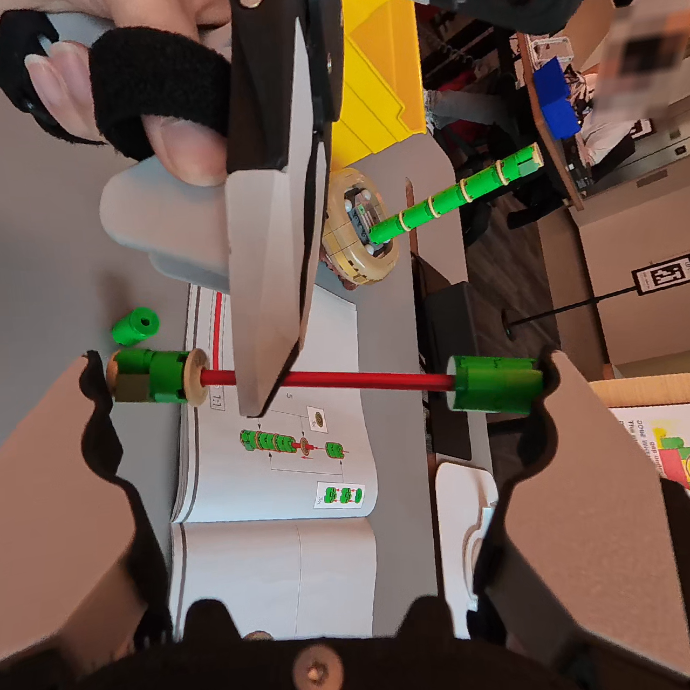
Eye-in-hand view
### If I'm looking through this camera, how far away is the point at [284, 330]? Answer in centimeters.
Its depth is about 11.9 cm.

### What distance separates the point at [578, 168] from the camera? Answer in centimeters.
Close to 233.0 cm.

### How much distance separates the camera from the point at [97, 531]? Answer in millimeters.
It's 68 mm away.

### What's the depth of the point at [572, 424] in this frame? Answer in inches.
It's about 3.7 in away.

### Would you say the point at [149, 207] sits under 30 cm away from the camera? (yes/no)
yes

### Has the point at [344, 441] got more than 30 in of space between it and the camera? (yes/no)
no

